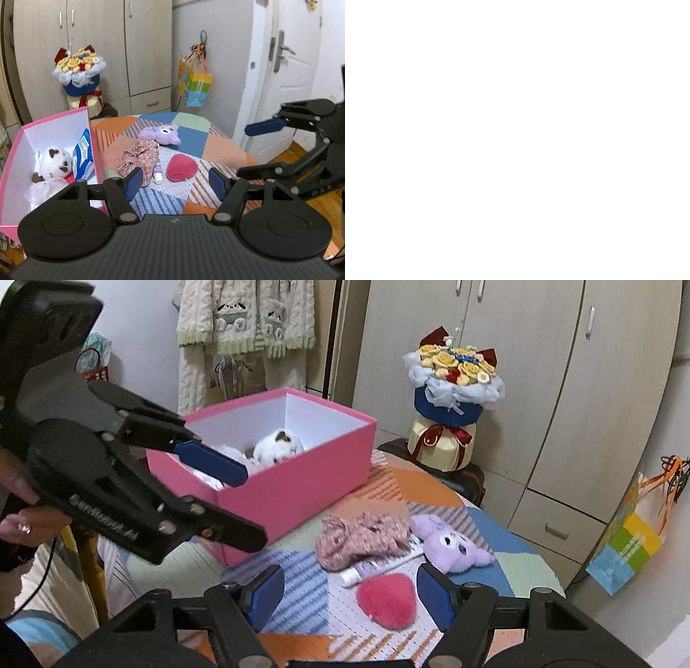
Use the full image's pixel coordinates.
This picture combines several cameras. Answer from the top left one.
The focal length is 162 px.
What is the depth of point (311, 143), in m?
1.11
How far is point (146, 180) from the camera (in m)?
0.30
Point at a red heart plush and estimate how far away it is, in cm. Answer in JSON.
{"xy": [181, 167], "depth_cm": 31.9}
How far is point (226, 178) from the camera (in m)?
0.11
